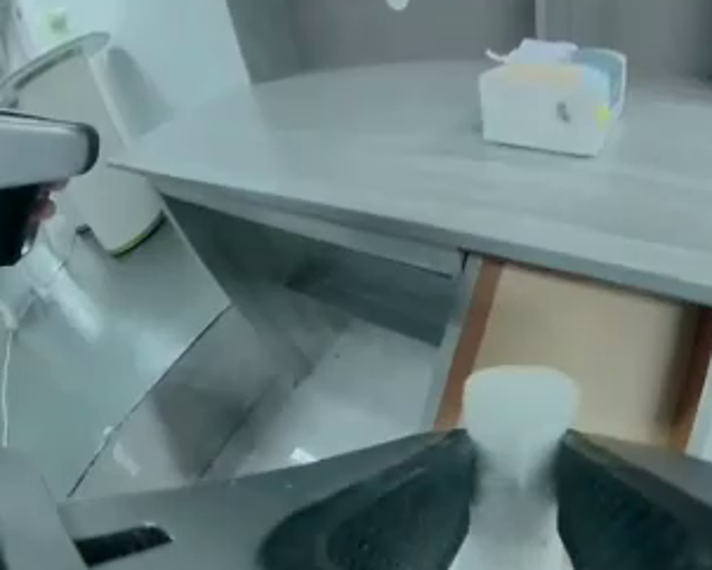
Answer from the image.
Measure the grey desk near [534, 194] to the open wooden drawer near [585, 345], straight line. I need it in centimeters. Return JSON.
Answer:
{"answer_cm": 14.0}
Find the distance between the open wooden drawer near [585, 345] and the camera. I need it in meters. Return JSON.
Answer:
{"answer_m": 0.235}
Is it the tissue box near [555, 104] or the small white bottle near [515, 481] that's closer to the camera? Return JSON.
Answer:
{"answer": "small white bottle"}
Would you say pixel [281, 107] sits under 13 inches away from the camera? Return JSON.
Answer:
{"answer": false}
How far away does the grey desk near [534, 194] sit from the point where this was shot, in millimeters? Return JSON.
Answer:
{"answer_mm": 180}
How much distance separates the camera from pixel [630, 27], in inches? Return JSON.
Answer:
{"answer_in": 12.0}
